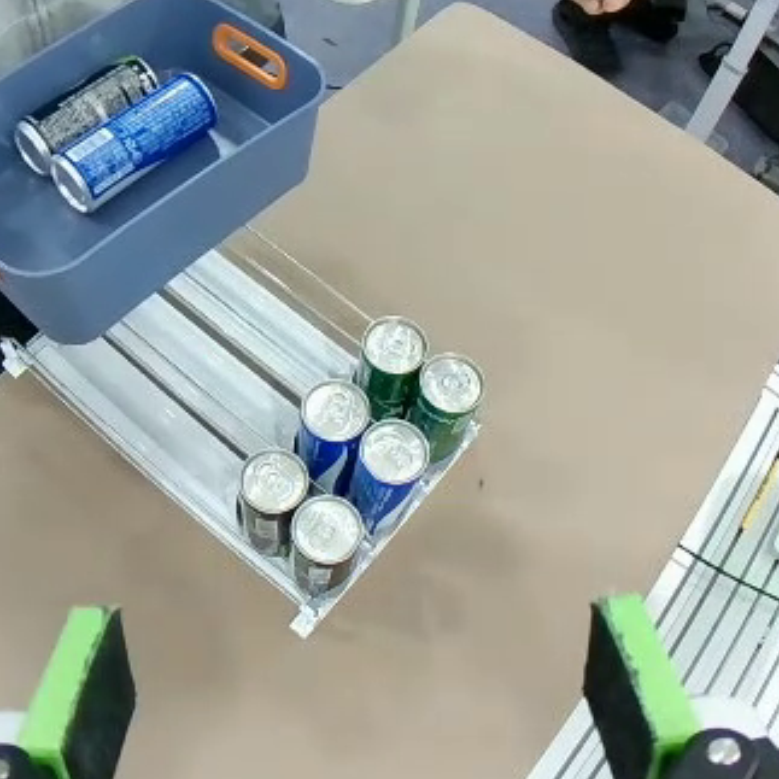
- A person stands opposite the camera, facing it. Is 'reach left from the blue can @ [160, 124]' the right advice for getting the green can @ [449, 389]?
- yes
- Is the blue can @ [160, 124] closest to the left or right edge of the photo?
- left
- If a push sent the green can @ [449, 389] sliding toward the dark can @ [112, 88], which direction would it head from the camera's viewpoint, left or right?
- left
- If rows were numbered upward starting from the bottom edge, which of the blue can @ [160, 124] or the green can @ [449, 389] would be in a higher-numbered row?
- the blue can
